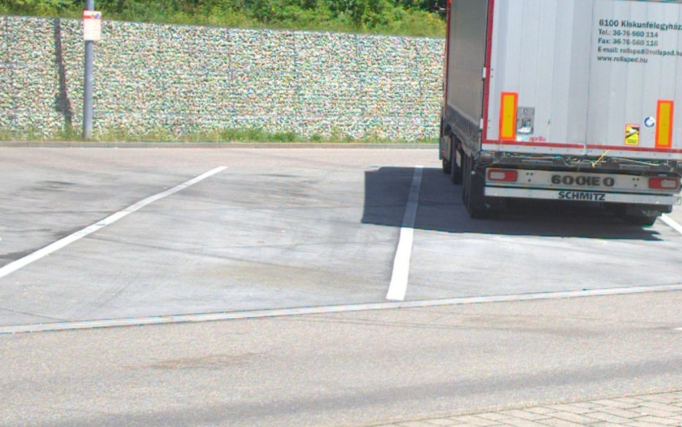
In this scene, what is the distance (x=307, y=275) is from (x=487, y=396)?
343 inches

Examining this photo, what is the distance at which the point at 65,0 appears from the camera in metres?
50.3

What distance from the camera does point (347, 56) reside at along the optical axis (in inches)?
2125

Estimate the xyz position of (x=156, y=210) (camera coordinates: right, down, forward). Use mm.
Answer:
(-2284, -33, 28034)

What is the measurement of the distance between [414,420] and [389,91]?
43876 mm

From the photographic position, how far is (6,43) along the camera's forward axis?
47579 millimetres

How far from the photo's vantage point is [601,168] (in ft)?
98.5

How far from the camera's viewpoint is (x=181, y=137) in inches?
1915

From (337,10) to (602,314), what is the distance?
38.3 metres

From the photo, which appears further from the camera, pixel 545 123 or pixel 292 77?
pixel 292 77

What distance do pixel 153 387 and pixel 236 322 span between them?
4.46 m

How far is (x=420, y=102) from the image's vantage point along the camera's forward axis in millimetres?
55375

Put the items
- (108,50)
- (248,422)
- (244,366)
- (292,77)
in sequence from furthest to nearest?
(292,77)
(108,50)
(244,366)
(248,422)

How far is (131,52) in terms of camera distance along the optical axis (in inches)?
1959

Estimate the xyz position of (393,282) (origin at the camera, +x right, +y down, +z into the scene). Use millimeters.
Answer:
(484, 626, 20554)

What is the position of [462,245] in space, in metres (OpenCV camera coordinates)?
(1.34, 0.34, 24.77)

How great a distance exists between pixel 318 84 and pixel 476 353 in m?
38.7

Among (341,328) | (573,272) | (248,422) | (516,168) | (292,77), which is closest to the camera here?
(248,422)

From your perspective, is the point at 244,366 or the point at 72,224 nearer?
the point at 244,366

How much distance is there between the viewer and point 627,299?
64.2 ft

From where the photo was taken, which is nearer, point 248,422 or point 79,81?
point 248,422

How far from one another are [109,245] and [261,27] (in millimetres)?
29533

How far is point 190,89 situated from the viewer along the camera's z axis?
50.6m
